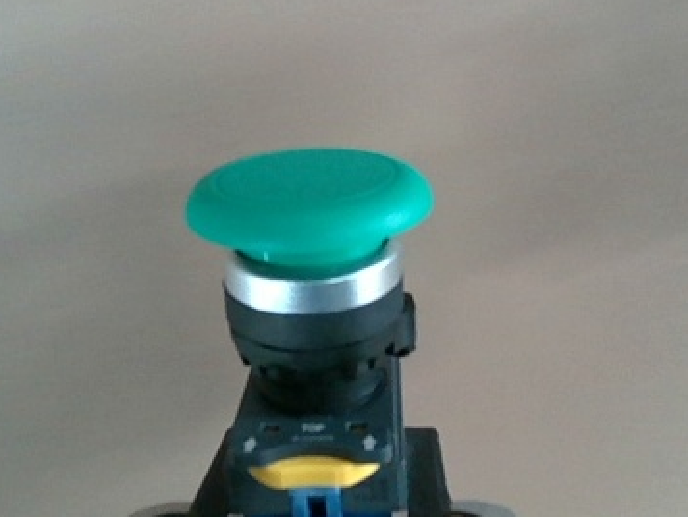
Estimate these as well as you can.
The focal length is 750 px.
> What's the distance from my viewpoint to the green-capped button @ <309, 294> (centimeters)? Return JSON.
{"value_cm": 11.0}
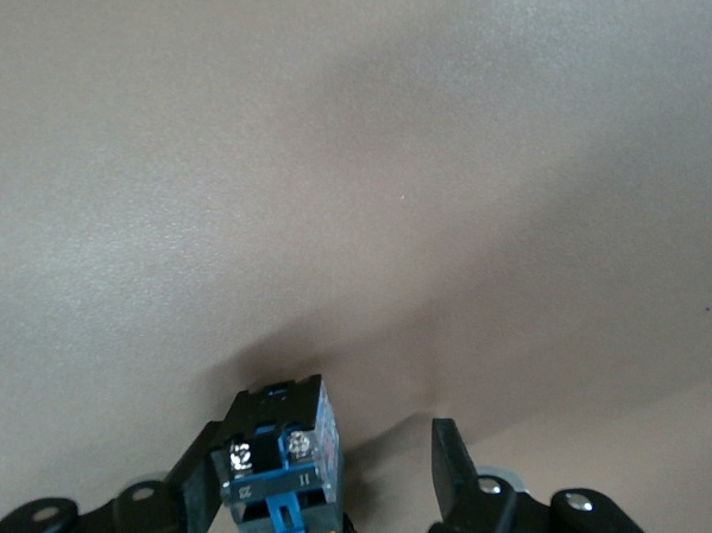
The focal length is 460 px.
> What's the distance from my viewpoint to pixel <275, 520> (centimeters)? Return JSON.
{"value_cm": 12.6}
